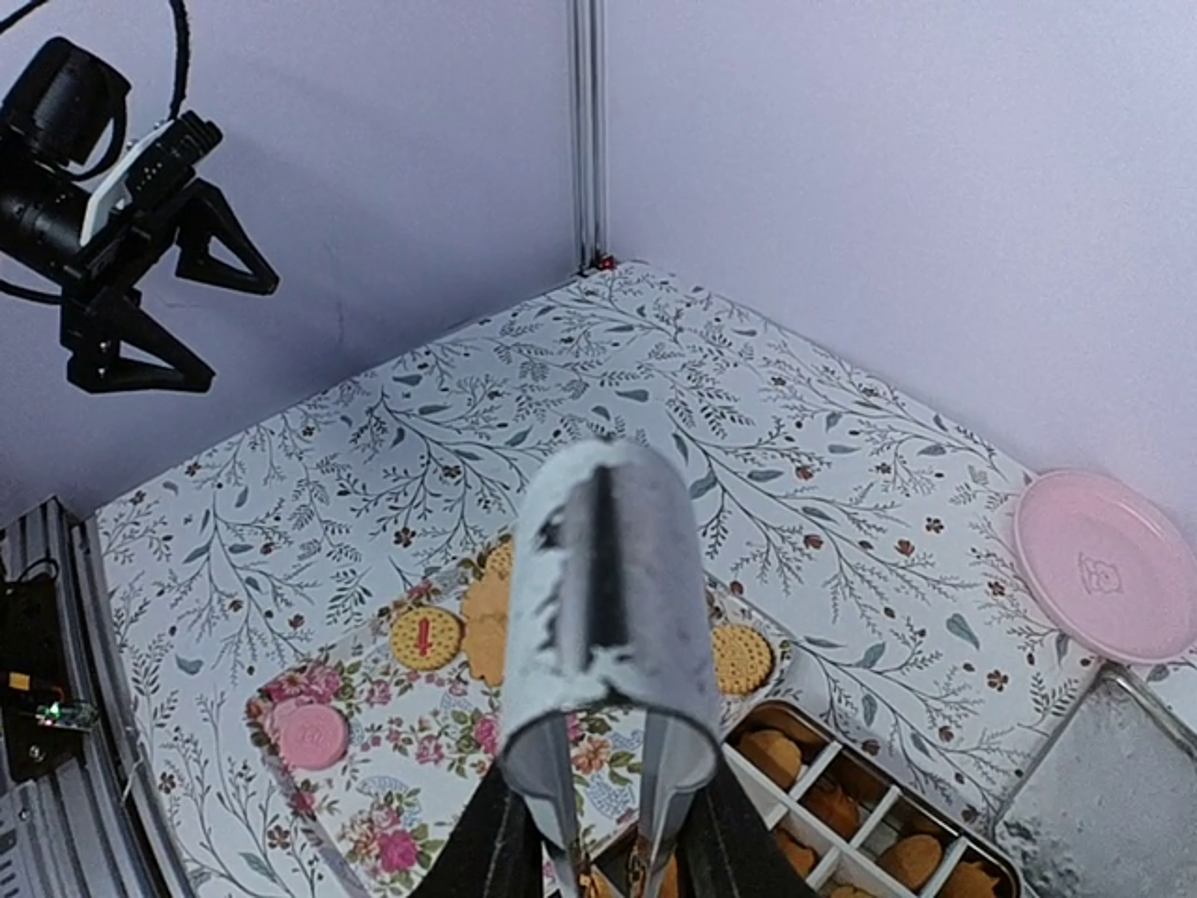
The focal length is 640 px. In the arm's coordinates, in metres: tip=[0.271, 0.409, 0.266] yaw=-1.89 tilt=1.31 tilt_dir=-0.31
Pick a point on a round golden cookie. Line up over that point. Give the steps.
Round golden cookie: at (425, 635)
Spot straight below the gripper: (609, 771)
Error right in the picture ≈ -0.122 m
Error up in the picture ≈ 0.182 m
Picture right, in the arm's axes = (cos(yaw), sin(yaw)) = (cos(-1.89), sin(-1.89)) = (-0.314, -0.949)
Picture up, in the arm's axes = (-sin(yaw), cos(yaw)) = (0.949, -0.314)
Move = error right × picture right + error up × picture up = -0.122 × (-0.314, -0.949) + 0.182 × (0.949, -0.314) = (0.211, 0.059) m
Goal = tip + move = (0.271, 0.409) + (0.211, 0.059) = (0.482, 0.468) m
Distance to move = √(0.211² + 0.059²) = 0.219 m
Lined up before the move (within 0.02 m)? 0.219 ≥ 0.02, so no
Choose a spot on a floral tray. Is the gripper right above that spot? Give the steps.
Floral tray: at (384, 809)
Spot straight below the gripper: (609, 771)
Error right in the picture ≈ -0.132 m
Error up in the picture ≈ 0.065 m, after correcting for the viewing angle (in raw pixels, the point is below the landing spot)
Picture right, in the arm's axes = (cos(yaw), sin(yaw)) = (cos(-1.89), sin(-1.89)) = (-0.314, -0.949)
Picture up, in the arm's axes = (-sin(yaw), cos(yaw)) = (0.949, -0.314)
Move = error right × picture right + error up × picture up = -0.132 × (-0.314, -0.949) + 0.065 × (0.949, -0.314) = (0.103, 0.105) m
Goal = tip + move = (0.271, 0.409) + (0.103, 0.105) = (0.374, 0.514) m
Distance to move = √(0.103² + 0.105²) = 0.147 m
Lined up (within 0.02 m)? 0.147 ≥ 0.02, so no
